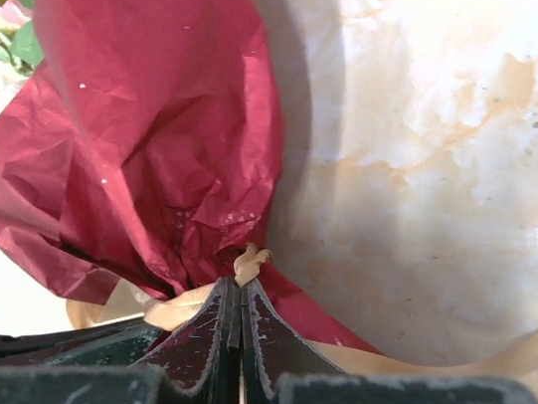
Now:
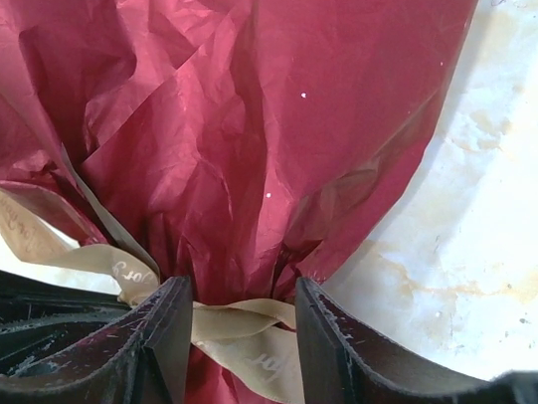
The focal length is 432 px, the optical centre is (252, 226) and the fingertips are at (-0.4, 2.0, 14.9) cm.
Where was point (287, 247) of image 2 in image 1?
[180, 207]
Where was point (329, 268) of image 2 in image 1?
[250, 204]
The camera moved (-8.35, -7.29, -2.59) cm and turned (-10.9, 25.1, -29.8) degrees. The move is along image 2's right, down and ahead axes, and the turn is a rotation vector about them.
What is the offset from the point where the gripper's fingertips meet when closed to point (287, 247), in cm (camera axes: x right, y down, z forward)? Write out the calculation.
Same point in image 1: (180, 207)
Lens distortion: small
Corrected for the turn = (180, 207) rotated by (10.9, -25.1, 29.8) degrees = (6, 16)
Disparity in x = 6 − 287 = -281 px
Pixels from centre = 6 − 252 = -246 px
Depth = (focal length × move right − pixels from centre × move ahead) / disparity = (432 × (-8.35) − (-246) × (-2.59)) / (-281) = (-3607.2 − 637.14) / (-281) = -4244.34 / (-281) = 15.1 cm
Right of the camera = (x − centre x) × depth / focal length = (287 − 252) × 15.1 / 432 = 1.2 cm
Down from the camera = (y − centre y) × depth / focal length = (247 − 226) × 15.1 / 432 = 0.7 cm
From the fingertips = (right, down, depth) − fingertips = (1.2, 0.7, 15.1) − (-0.4, 2.0, 14.9) = (1.6, -1.3, 0.2) cm
Is that point where the fingertips would close? maybe
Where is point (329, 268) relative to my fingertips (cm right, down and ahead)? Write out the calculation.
Same point in image 1: (250, 204)
Lens distortion: small
Corrected for the turn = (250, 204) rotated by (10.9, -25.1, 29.8) degrees = (90, 65)
Disparity in x = 90 − 329 = -239 px
Pixels from centre = 90 − 252 = -162 px
Depth = (focal length × move right − pixels from centre × move ahead) / disparity = (432 × (-8.35) − (-162) × (-2.59)) / (-239) = (-3607.2 − 419.58) / (-239) = -4026.78 / (-239) = 16.8 cm
Right of the camera = (x − centre x) × depth / focal length = (329 − 252) × 16.8 / 432 = 3.0 cm
Down from the camera = (y − centre y) × depth / focal length = (268 − 226) × 16.8 / 432 = 1.6 cm
From the fingertips = (right, down, depth) − fingertips = (3.0, 1.6, 16.8) − (-0.4, 2.0, 14.9) = (3.4, -0.4, 1.9) cm
Is that point where the fingertips would close? no
